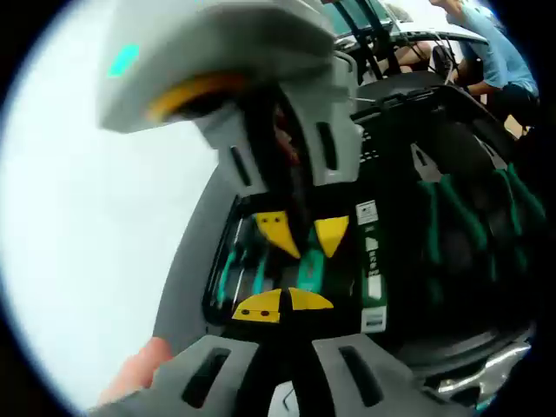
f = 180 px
- the spot at x=428, y=174 z distance from camera: 11.8 cm
- distance from the spot at x=338, y=94 to the spot at x=216, y=180: 46.0 cm
- more remote of the spot at x=379, y=236 and the spot at x=338, y=94: The spot at x=379, y=236
